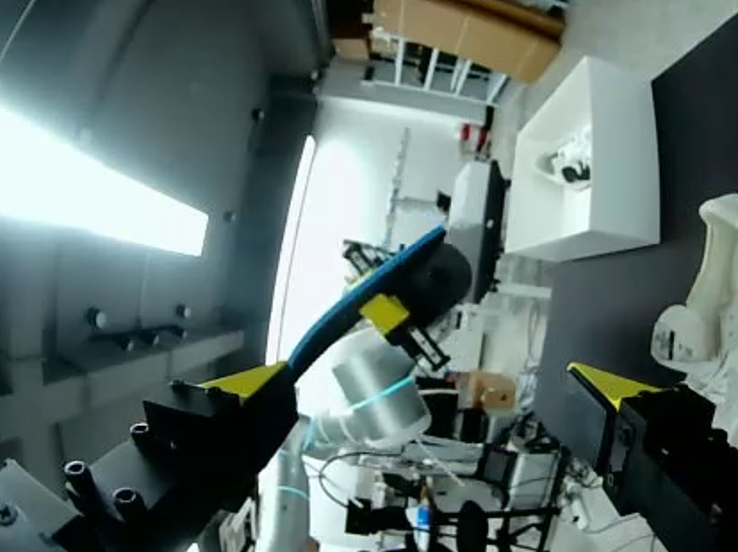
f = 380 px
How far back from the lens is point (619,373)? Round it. Point (619,373) sits about 0.51 m away.
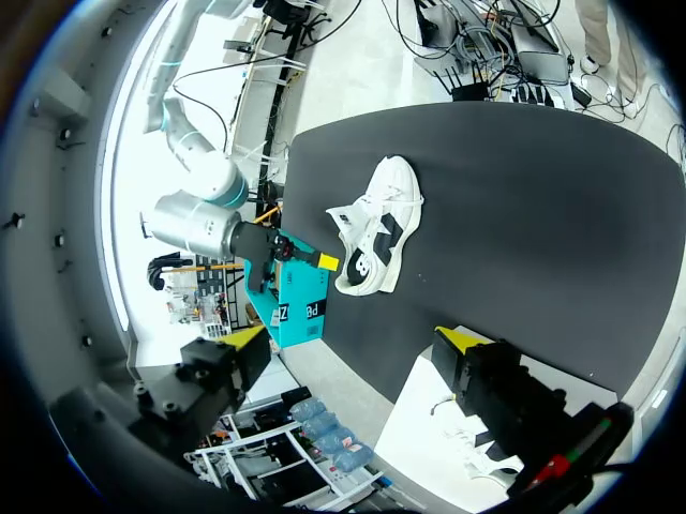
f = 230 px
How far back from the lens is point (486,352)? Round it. Point (486,352) sits about 0.07 m away.
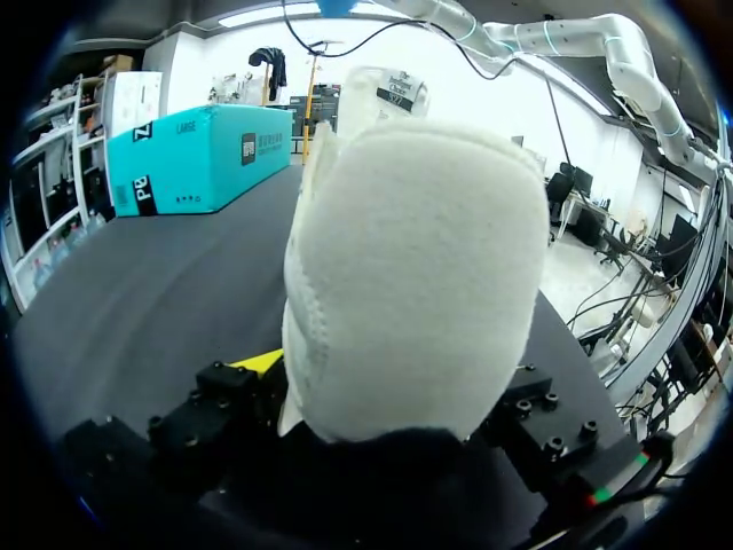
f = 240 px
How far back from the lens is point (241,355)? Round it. Point (241,355) sits about 0.12 m away.
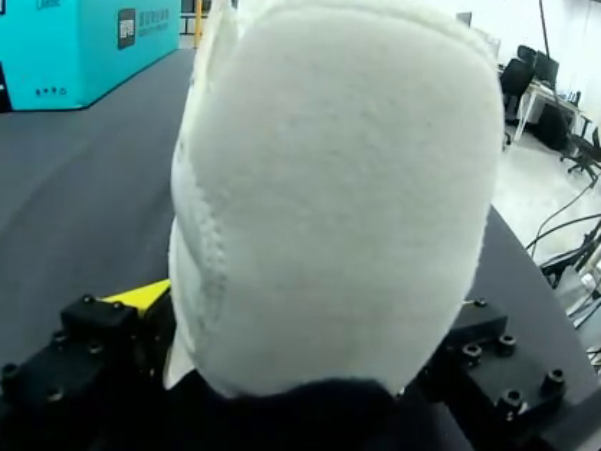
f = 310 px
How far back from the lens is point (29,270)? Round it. Point (29,270) sits about 0.11 m away.
